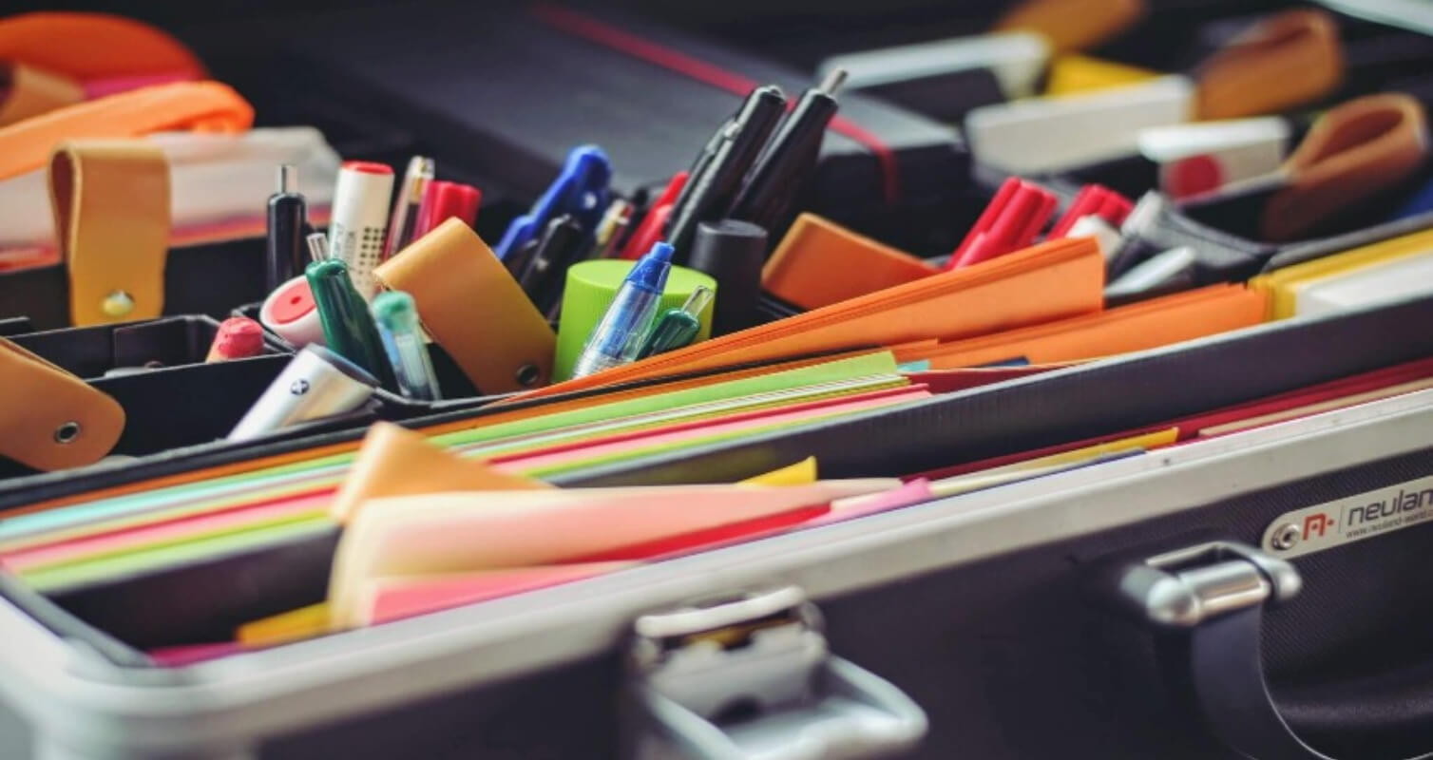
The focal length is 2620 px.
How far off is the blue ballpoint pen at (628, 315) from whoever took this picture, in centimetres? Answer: About 84.2 cm.
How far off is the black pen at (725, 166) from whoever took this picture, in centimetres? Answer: About 91.2 cm.
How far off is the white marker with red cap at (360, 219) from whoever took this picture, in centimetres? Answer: About 89.9 cm.
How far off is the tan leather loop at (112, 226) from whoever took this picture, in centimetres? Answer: About 92.4 cm.
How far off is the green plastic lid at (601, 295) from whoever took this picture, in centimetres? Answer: About 86.3 cm.
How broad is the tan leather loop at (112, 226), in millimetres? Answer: That'd be about 40 mm.
